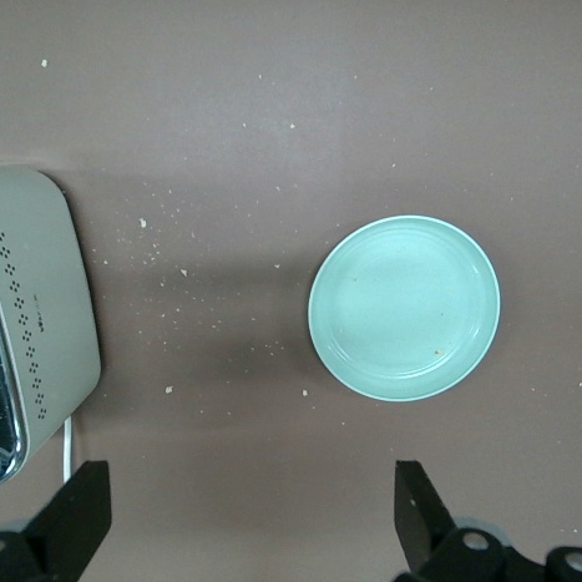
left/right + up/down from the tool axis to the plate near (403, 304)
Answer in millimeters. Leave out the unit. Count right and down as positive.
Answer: (+136, -14)
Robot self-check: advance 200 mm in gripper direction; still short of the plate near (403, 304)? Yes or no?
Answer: yes
